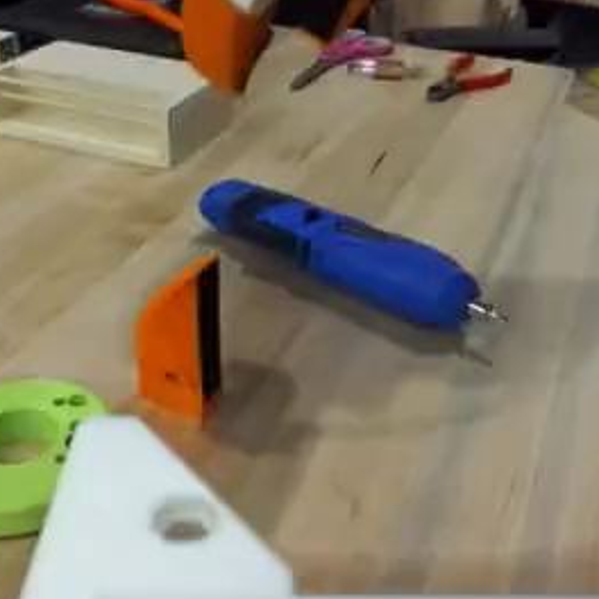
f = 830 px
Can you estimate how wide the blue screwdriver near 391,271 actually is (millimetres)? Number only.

41

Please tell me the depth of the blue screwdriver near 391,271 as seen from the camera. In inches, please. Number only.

18.7

